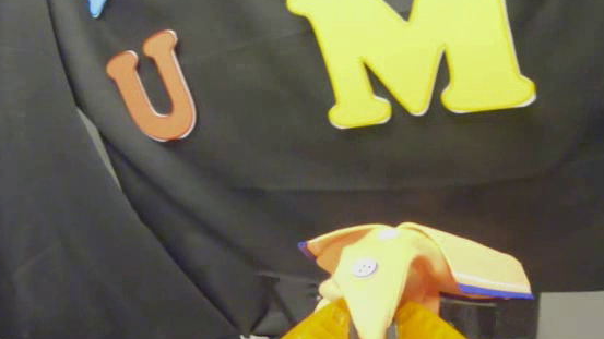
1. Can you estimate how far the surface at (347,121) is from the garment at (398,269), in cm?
52.6 cm
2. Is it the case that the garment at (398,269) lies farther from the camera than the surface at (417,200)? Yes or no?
no
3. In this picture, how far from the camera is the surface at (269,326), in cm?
132.2 cm
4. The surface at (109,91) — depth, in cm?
88.6 cm
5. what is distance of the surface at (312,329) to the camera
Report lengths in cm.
11.4 cm
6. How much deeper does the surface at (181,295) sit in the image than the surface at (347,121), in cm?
52.2 cm
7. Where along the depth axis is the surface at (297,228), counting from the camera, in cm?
89.5 cm
